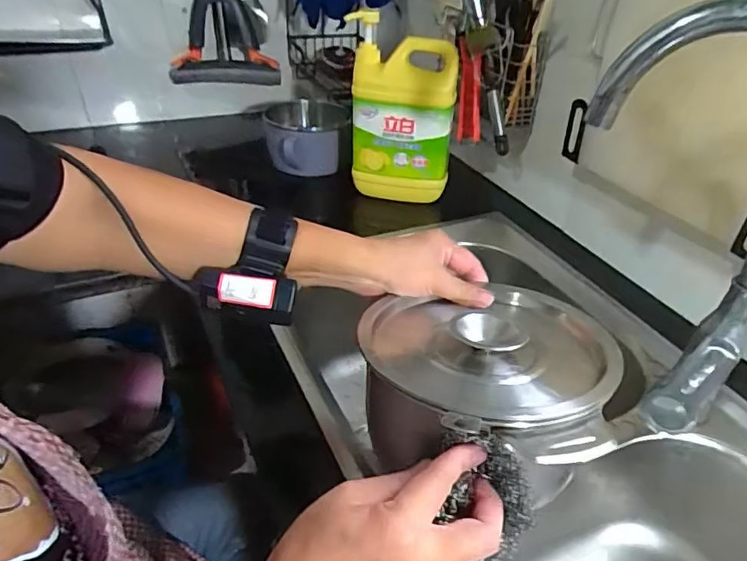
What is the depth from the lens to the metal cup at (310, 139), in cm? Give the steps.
Edges: (263, 130), (349, 130)
True span across the view ~ 14.7 cm
Span in the image = 349 - 263 = 86 px
Focal length ~ 530 px
Distance = focal length * true span / span in the image = 530 * 14.7 / 86 = 90.6 cm
